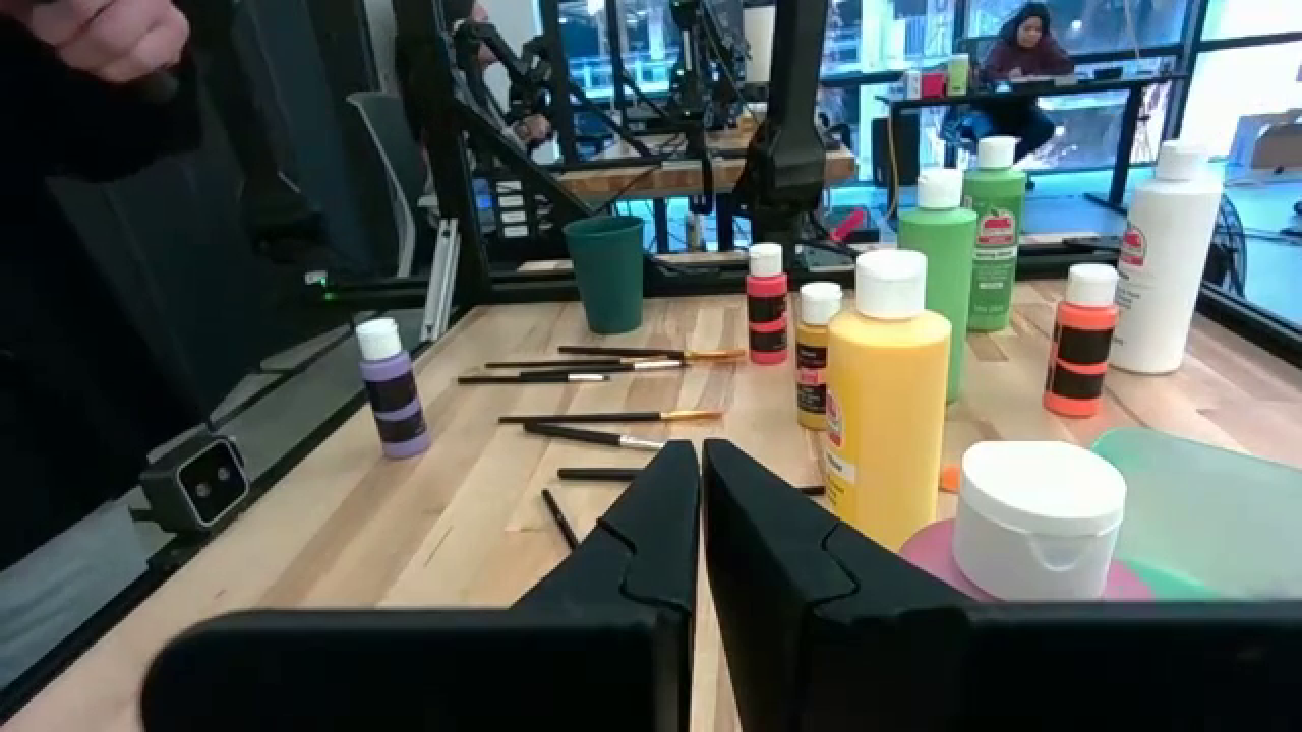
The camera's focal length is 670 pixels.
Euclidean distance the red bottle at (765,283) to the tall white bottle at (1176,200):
283 millimetres.
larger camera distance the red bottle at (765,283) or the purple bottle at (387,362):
The red bottle.
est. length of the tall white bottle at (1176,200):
161 millimetres.
